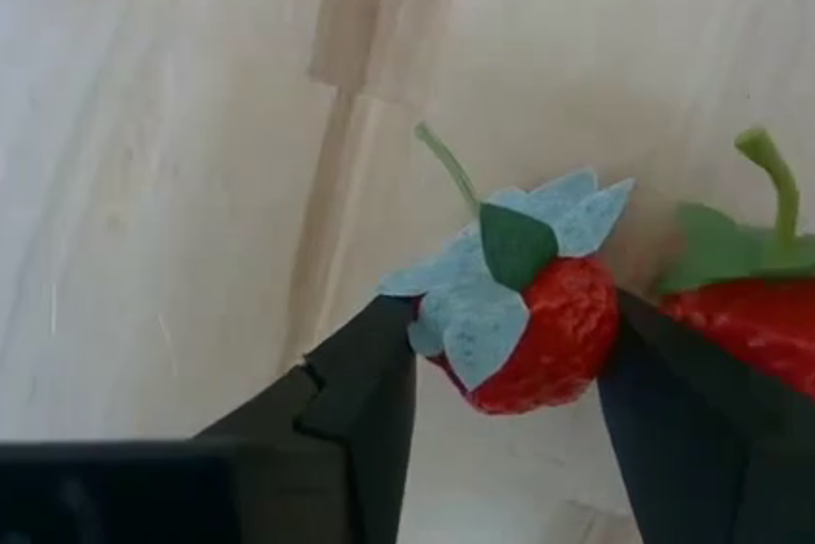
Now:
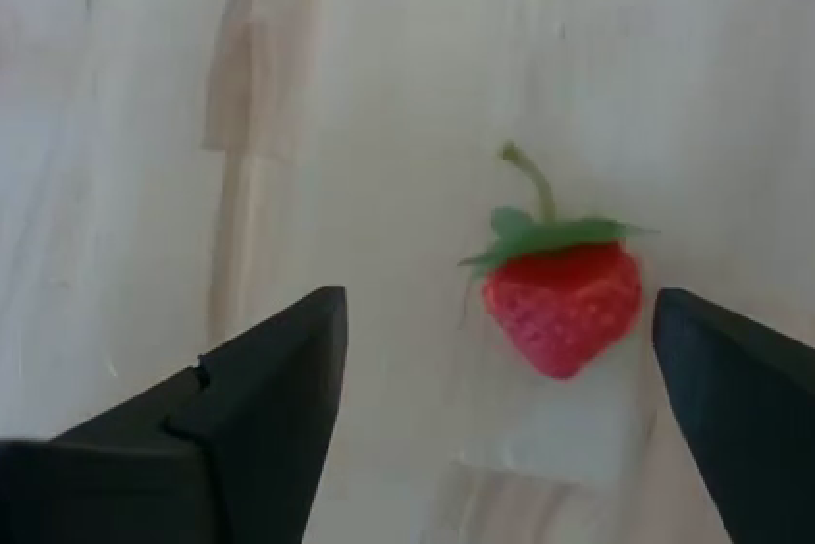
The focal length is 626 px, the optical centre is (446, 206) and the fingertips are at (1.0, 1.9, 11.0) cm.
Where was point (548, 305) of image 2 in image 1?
[785, 355]
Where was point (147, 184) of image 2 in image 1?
[231, 111]
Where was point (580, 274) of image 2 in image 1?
out of view
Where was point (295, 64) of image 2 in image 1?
out of view
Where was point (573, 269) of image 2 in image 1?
[812, 310]
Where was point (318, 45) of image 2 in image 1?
out of view
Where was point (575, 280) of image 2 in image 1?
out of view
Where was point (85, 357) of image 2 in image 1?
[134, 305]
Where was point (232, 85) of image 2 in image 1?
out of view
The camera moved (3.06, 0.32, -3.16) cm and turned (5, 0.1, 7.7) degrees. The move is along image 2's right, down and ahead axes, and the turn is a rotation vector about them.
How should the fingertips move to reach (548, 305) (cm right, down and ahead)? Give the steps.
Match in image 1: (785, 355)
Lens distortion: small
With the camera's turn undone = (785, 355) rotated by (-5, -0.1, -7.7) degrees = (812, 365)
Parallax in x = 812 - 548 = 264 px
Pixels from centre = 812 - 446 = 366 px
Depth = (focal length × move right - pixels from centre × move ahead) / parallax = (626 × 3.06 - 366 × (-3.16)) / 264 = (1915.56 - (-1156.56)) / 264 = 3072.12 / 264 = 11.6 cm
Right of the camera = (x - centre x) × depth / focal length = (548 - 446) × 11.6 / 626 = 1.9 cm
Down from the camera = (y - centre y) × depth / focal length = (305 - 206) × 11.6 / 626 = 1.8 cm
From the fingertips = (right, down, depth) - fingertips = (1.9, 1.8, 11.6) - (1.0, 1.9, 11.0) = (0.9, -0.1, 0.6) cm
Between the fingers? maybe
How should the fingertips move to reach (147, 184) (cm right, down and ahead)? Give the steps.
Match in image 1: (231, 111)
Lens distortion: small
With the camera's turn undone = (231, 111) rotated by (-5, -0.1, -7.7) degrees = (224, 196)
Parallax in x = 224 - 147 = 77 px
Pixels from centre = 224 - 446 = -222 px
Depth = (focal length × move right - pixels from centre × move ahead) / parallax = (626 × 3.06 - (-222) × (-3.16)) / 77 = (1915.56 - 701.52) / 77 = 1214.04 / 77 = 15.8 cm
Right of the camera = (x - centre x) × depth / focal length = (147 - 446) × 15.8 / 626 = -7.5 cm
Down from the camera = (y - centre y) × depth / focal length = (184 - 206) × 15.8 / 626 = -0.6 cm
From the fingertips = (right, down, depth) - fingertips = (-7.5, -0.6, 15.8) - (1.0, 1.9, 11.0) = (-8.5, -2.5, 4.8) cm
Between the fingers? no
